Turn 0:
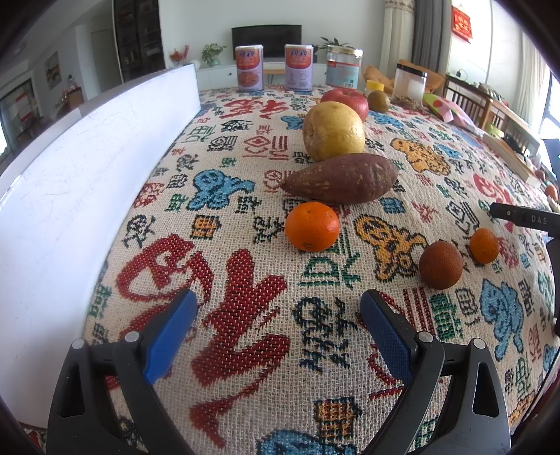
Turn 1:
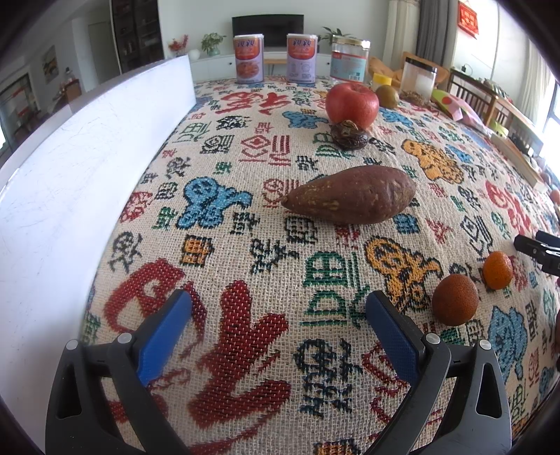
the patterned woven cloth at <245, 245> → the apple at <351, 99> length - 19.7 cm
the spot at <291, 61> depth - 34.9 cm
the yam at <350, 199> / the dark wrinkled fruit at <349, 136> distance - 11.0 cm
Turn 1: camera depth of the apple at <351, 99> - 19.9 cm
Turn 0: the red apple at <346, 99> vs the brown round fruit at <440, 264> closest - the brown round fruit
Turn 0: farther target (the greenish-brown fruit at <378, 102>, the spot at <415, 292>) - the greenish-brown fruit at <378, 102>
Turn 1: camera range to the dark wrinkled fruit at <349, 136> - 19.4 cm
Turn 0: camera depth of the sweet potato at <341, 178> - 14.2 cm
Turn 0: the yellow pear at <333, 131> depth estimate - 16.0 cm
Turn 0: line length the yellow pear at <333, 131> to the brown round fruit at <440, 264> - 12.8 cm
